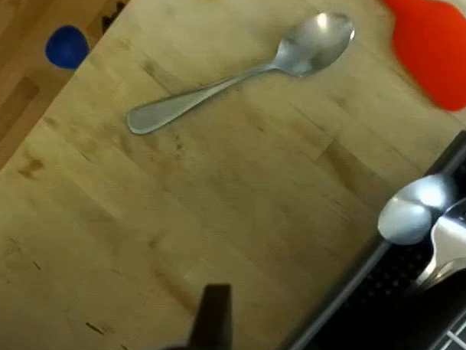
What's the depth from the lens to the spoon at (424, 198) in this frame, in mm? about 276 mm
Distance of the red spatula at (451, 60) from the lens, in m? about 0.423 m
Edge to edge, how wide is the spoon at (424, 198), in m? about 0.022 m
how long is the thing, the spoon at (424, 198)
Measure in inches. about 1.6 in
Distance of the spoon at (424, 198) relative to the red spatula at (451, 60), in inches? about 7.7 in
